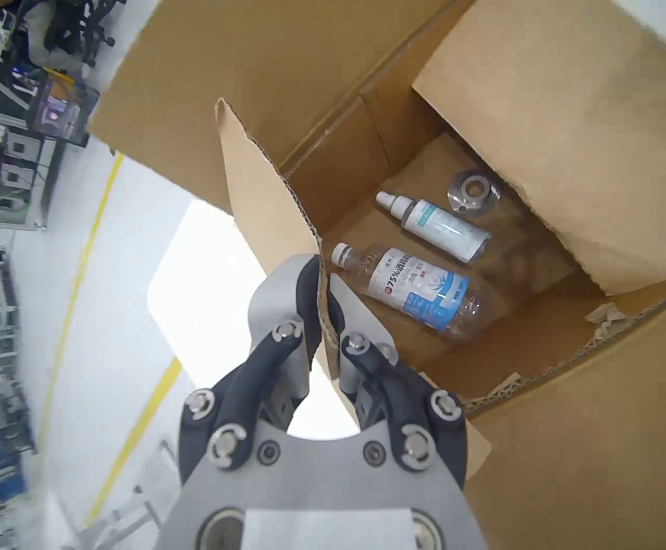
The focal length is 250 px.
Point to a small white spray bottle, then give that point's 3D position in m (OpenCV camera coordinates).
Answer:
[441,226], at (0.124, -0.054, 0.261)

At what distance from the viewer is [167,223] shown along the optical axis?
1.516 metres

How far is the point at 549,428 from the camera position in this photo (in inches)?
4.75

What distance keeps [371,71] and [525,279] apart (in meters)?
0.245

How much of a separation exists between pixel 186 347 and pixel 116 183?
6.457 ft

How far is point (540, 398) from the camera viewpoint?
0.423ft

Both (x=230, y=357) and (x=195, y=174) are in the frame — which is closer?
(x=195, y=174)

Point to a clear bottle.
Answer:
(417, 292)

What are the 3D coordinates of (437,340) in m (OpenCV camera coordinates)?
(0.130, 0.073, 0.283)

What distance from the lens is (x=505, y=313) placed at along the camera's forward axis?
25.5 cm

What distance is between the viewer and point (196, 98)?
164 mm

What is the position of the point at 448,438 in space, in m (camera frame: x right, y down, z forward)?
(0.033, 0.042, 0.063)

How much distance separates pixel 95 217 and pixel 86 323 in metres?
0.933

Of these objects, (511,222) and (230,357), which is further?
(230,357)

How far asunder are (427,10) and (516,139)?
0.119m

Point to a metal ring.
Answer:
(474,191)

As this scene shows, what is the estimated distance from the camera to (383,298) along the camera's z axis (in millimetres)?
284

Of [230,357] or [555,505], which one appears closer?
[555,505]

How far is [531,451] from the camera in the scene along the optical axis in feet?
0.404

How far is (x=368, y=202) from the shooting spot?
0.329 m
